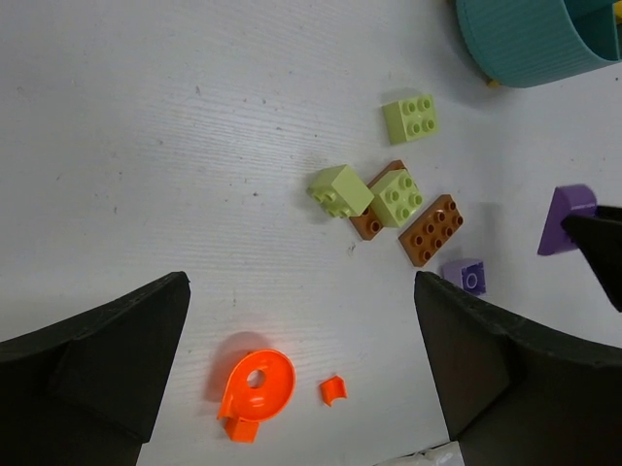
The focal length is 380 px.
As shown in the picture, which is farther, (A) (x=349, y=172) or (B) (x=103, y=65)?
(A) (x=349, y=172)

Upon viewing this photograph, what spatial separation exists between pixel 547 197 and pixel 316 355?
1.050 feet

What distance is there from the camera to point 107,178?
0.21m

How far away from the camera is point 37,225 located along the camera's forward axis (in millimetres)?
198

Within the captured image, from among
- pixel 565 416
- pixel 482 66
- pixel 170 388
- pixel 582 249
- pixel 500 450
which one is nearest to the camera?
pixel 565 416

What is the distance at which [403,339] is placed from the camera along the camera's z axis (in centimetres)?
32.6

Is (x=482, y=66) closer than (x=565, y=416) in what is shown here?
No

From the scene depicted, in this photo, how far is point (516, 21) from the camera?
279 millimetres

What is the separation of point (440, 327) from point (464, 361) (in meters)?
0.02

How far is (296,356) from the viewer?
0.28 m

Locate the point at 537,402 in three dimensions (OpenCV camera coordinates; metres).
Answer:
(0.040, 0.029, 0.067)

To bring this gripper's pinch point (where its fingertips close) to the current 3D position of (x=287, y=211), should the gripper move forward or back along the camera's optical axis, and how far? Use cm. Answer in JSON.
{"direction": "forward", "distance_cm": 11.8}

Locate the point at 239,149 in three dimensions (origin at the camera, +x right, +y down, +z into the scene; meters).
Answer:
(-0.049, -0.058, 0.249)

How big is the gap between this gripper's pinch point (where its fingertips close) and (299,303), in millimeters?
130

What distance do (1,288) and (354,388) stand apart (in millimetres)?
241

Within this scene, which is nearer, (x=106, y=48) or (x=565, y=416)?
(x=565, y=416)

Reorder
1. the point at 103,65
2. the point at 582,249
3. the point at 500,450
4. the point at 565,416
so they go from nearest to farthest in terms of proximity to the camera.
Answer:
the point at 565,416 < the point at 500,450 < the point at 103,65 < the point at 582,249

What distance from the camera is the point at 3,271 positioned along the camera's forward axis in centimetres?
19.2

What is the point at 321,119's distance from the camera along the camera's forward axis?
0.28 meters

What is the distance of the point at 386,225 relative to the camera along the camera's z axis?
0.957ft

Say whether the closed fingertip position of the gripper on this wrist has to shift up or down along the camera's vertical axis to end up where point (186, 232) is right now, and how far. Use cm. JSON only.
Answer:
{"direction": "up", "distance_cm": 2.0}

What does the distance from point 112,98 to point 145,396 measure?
6.76 inches

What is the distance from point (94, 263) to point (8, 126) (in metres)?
0.08

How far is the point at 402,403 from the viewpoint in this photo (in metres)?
0.33

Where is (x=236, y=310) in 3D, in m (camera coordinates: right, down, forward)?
(-0.051, 0.048, 0.253)

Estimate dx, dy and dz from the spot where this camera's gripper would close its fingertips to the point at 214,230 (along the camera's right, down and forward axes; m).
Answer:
(-0.058, -0.021, 0.094)

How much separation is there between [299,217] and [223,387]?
0.414ft
